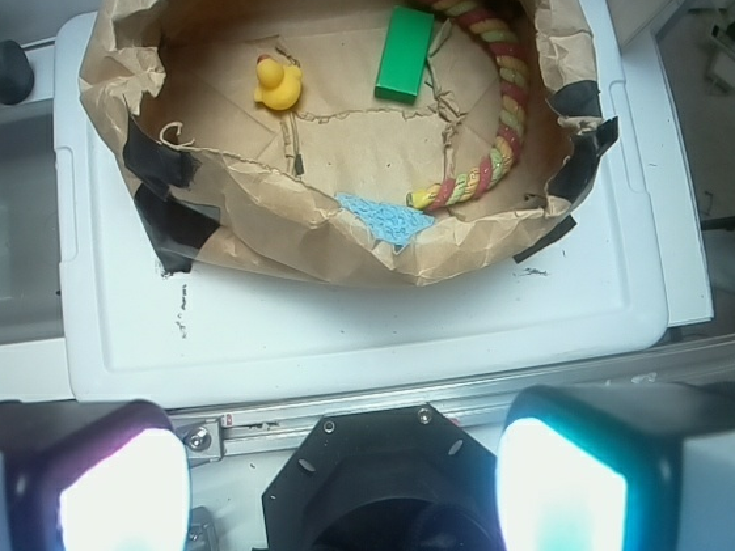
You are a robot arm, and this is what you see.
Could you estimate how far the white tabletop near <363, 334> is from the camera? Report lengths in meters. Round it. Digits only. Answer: 0.29
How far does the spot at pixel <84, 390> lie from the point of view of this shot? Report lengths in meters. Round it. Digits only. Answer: 0.27
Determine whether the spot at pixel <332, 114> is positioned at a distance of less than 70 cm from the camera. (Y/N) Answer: Y
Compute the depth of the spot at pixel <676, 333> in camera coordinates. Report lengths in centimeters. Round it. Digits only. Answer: 31
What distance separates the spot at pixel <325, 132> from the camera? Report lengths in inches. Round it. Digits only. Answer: 12
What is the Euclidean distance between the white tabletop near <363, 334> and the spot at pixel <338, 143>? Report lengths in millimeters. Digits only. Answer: 132
